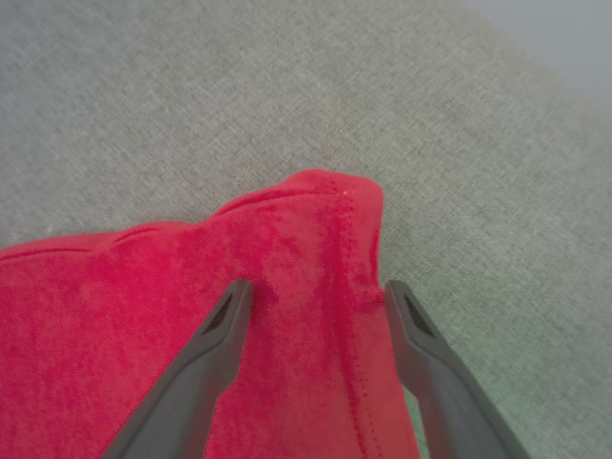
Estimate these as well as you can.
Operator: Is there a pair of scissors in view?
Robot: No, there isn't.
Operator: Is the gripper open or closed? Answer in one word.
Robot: Open
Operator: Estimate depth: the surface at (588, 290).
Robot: Approx. 137 millimetres
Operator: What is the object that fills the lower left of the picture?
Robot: It is a piece of red fabric with a stitched, folded edge.
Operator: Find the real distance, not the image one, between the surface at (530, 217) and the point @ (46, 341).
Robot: Approx. 190 millimetres
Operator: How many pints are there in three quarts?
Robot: There are six pints in three quarts.
